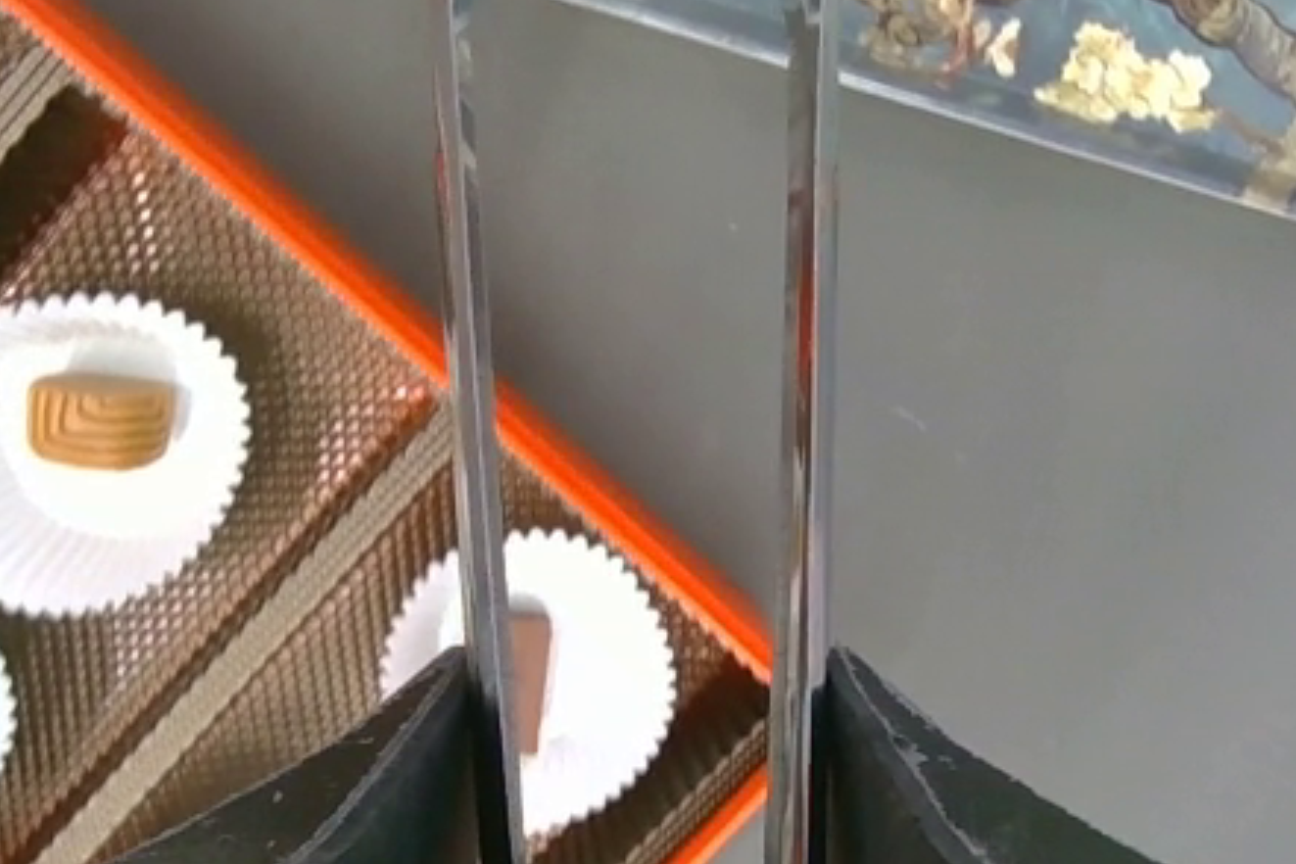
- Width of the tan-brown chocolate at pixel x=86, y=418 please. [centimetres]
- 2.9 centimetres
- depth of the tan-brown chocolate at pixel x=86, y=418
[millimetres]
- 251 millimetres
